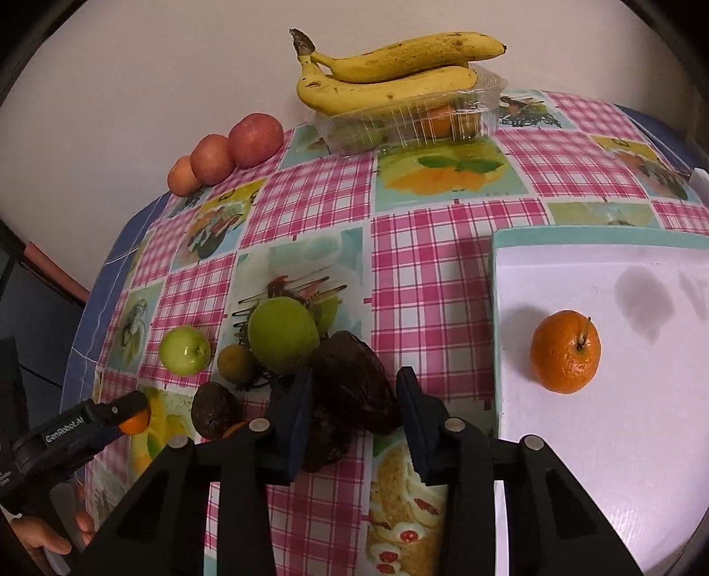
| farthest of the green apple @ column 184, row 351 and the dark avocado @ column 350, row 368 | The green apple. |
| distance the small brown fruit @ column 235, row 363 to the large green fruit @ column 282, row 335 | 1.8 in. |
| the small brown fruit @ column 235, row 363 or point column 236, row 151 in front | The small brown fruit @ column 235, row 363. |
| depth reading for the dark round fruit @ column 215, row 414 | 5.2 in. |
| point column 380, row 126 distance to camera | 7.9 in. |
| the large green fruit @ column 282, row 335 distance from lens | 5.2 in. |
